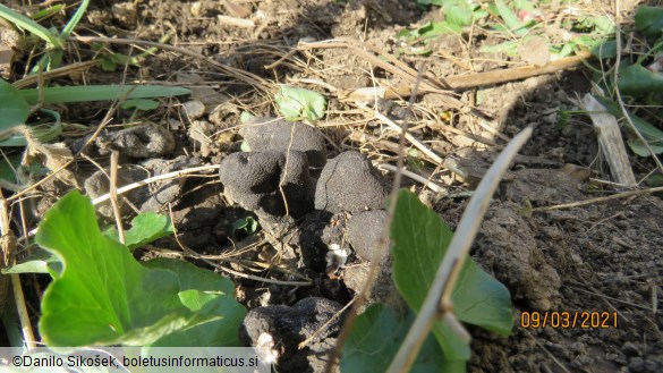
Width of the brown dry leaf at (49, 158) please.
About 0.5 inches.
Width of the pale dried stalk at (116, 195) please.
About 0.1 inches.
Camera-wise, the green leaf at (101, 92) or the pale dried stalk at (116, 195), which is closer?
The pale dried stalk.
